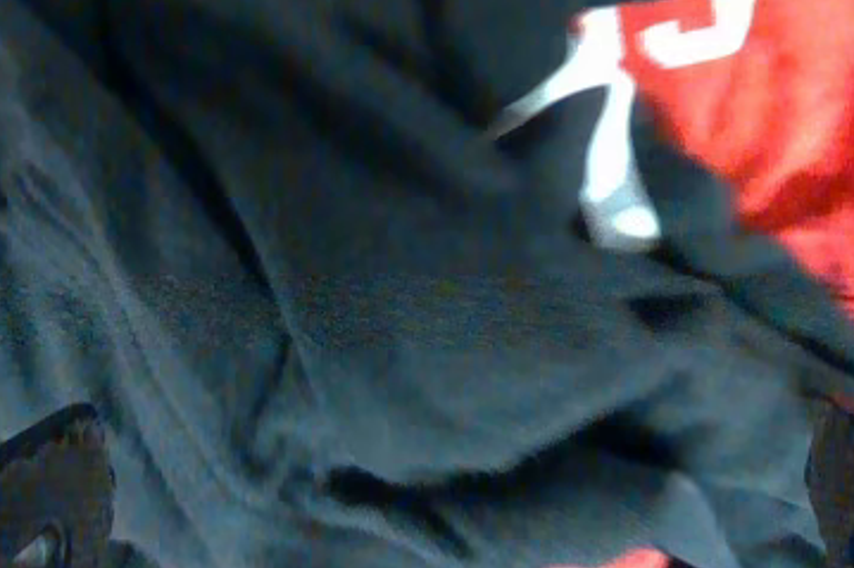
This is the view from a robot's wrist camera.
Question: Project the fingertip-to-black cloth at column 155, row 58 vector onto the approach axis: how long is it? Use a full sentence.
Answer: Along the gripper's pointing direction, the black cloth lies ahead of the fingertips by 0.070 m.

Question: For the next grasp on the black cloth, shift left or shift right? Use a full sentence.
Answer: In this image, the black cloth sits on the gripper's left.

